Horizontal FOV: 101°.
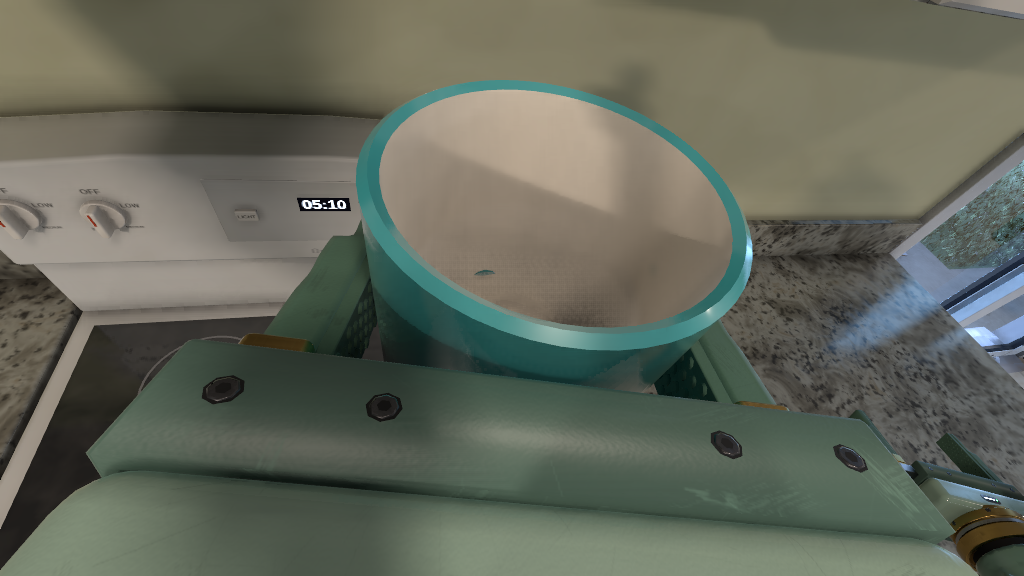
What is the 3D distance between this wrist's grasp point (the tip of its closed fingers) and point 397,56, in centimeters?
47.0

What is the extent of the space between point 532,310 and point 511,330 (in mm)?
113

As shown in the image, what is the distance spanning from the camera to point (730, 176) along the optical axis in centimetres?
78.7

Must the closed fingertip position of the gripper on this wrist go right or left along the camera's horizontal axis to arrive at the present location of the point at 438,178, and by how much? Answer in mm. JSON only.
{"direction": "left", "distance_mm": 22}

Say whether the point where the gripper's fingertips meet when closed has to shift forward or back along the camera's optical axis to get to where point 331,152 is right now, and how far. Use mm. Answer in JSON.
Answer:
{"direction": "forward", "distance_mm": 345}

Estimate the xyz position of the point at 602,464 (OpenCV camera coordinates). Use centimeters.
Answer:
(1.2, 2.4, 5.8)

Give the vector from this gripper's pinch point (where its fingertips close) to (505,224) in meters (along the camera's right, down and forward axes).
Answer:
(-0.004, -0.006, -0.008)

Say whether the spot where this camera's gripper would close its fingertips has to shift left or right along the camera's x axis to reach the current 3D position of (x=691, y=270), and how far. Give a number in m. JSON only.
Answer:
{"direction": "right", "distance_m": 0.040}

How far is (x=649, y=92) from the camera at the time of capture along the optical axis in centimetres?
61.9

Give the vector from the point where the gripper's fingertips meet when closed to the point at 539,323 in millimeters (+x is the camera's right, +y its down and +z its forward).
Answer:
(2, 21, -89)

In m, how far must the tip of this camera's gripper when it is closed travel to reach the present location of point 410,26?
0.46

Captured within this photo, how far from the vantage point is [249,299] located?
0.68m

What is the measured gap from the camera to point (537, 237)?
14.8 centimetres

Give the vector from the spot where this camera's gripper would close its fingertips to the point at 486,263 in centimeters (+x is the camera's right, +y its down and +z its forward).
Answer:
(-1.2, 0.7, 0.5)

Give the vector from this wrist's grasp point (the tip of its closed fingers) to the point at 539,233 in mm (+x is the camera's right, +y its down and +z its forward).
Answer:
(7, -3, -5)

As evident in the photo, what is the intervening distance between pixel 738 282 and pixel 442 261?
0.09 meters

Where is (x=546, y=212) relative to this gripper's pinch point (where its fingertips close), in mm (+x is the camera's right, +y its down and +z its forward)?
(9, -9, -13)

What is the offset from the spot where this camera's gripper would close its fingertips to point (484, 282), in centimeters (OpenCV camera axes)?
(-1.3, 1.3, 1.4)

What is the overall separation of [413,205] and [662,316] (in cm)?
7.1

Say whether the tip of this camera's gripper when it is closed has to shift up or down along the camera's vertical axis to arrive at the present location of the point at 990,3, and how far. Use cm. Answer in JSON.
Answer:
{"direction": "up", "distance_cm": 15.0}
